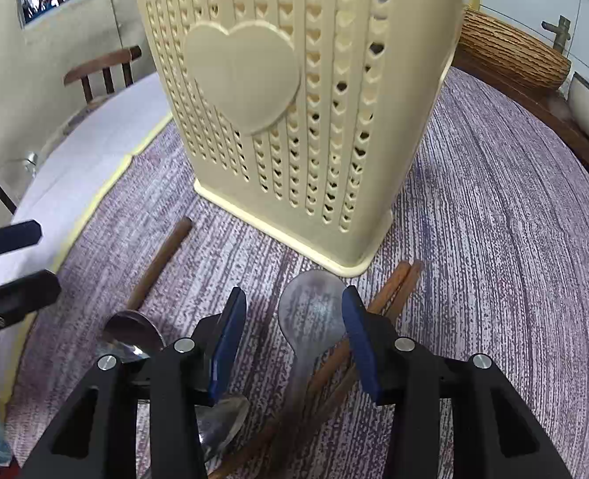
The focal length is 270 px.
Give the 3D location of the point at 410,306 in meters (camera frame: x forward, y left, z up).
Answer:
(0.135, -0.062, -0.037)

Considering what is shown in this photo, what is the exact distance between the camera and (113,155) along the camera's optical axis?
211mm

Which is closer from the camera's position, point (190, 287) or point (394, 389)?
point (394, 389)

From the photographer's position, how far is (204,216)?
0.556 feet

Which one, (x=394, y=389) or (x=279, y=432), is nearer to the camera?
(x=394, y=389)

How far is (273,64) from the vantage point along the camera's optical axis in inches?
2.80

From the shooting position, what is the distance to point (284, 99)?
0.264ft

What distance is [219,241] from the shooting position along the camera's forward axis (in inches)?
6.25

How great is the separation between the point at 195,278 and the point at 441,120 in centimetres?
28.4

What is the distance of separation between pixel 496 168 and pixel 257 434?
28.4 cm

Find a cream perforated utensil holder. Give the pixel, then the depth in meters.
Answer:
(293, 116), 0.086 meters

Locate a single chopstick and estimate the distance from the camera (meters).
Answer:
[156, 266], 0.146 meters

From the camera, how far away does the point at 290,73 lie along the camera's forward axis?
0.071m

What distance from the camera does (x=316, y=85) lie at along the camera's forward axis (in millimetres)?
71

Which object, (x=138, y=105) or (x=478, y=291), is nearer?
(x=478, y=291)

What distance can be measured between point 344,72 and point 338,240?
0.079m

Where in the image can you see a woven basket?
[509, 50]

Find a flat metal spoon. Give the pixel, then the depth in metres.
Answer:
(311, 310), 0.135 metres

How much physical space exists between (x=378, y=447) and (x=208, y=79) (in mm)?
177

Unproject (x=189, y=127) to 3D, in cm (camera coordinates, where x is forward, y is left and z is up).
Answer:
(13.1, 5.8, 6.1)

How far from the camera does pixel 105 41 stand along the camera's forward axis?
0.506m
